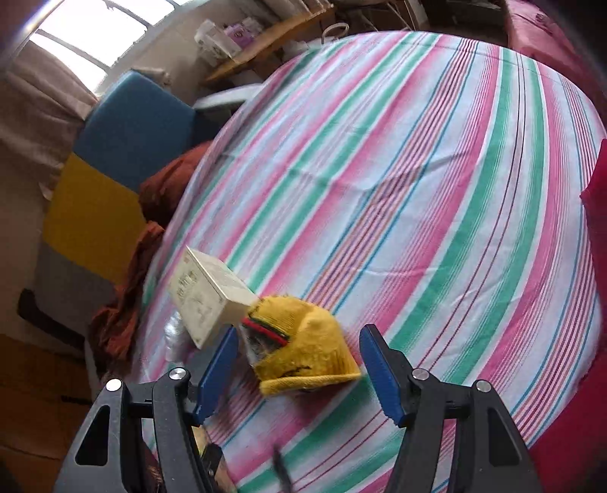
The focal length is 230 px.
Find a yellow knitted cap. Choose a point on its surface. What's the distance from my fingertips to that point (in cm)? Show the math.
Where the fingertips would meet: at (300, 328), depth ≈ 12.9 cm
Yellow knitted cap: at (304, 349), depth ≈ 13.2 cm
Ahead = object depth - fingertip depth = 13.2 - 12.9 = 0.3 cm
Right of the fingertips ≈ 0.2 cm
Down from the fingertips ≈ 1.4 cm
Straight-line distance = √(ahead² + right² + down²) = √(0.3² + 0.2² + 1.4²) = 1.4 cm
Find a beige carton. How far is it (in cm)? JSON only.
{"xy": [207, 300], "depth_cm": 17.5}
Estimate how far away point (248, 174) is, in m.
0.29
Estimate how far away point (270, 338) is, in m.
0.13
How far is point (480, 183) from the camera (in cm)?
13.2
